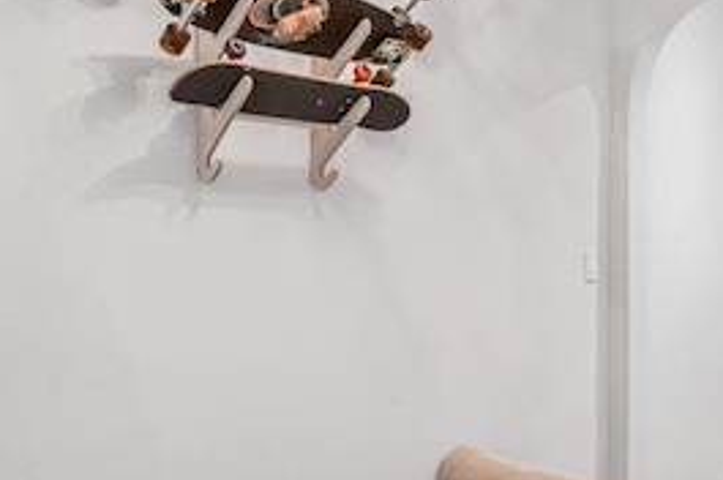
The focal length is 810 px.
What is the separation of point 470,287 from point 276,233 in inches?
33.2

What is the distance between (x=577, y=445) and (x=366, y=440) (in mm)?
1091

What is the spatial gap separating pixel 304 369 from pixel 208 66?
3.14ft

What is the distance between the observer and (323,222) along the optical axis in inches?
98.5

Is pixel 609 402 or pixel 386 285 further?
pixel 609 402

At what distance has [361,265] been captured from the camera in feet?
8.50

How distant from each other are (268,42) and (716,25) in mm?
2647

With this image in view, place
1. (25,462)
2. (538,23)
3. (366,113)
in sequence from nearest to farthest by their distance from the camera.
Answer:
(25,462) < (366,113) < (538,23)

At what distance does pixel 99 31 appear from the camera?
209cm

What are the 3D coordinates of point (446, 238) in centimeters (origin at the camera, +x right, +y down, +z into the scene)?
(30, 0, 283)

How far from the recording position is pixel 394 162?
8.81 feet

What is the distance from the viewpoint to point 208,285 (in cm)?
226

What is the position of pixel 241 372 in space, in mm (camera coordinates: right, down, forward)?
(-340, 380, 2313)

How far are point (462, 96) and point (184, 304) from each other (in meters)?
1.28

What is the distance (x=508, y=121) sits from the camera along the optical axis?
3025mm

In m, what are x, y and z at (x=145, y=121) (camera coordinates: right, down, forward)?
(-0.56, -0.31, 2.16)

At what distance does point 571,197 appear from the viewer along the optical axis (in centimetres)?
325

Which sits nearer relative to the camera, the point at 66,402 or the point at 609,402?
the point at 66,402

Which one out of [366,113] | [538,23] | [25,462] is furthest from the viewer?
[538,23]

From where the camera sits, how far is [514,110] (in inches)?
120

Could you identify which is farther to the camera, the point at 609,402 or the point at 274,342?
the point at 609,402

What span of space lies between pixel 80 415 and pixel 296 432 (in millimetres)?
656

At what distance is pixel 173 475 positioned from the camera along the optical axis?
7.15ft
